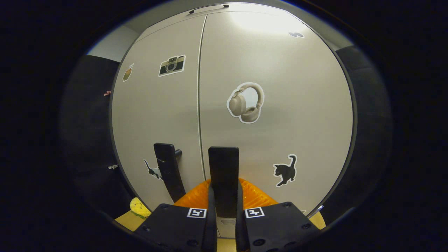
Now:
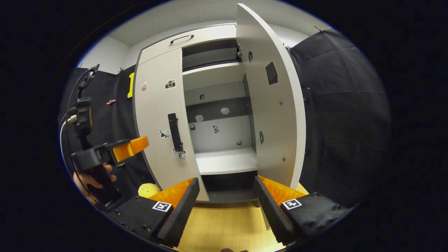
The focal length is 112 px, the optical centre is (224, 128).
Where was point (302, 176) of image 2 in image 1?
hidden
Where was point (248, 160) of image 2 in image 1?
hidden
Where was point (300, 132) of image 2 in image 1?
moved
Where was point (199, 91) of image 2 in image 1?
hidden
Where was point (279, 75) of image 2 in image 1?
moved
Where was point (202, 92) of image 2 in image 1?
hidden
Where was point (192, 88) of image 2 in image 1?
hidden
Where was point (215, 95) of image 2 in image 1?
hidden
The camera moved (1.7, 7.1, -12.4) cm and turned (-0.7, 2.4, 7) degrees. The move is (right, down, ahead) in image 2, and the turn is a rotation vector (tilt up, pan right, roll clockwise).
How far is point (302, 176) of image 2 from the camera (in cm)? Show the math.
In image 1: hidden, so can't triangulate
Estimated depth ≈ 79.6 cm
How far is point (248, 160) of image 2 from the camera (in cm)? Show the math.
In image 1: hidden, so can't triangulate
Estimated depth ≈ 47.1 cm
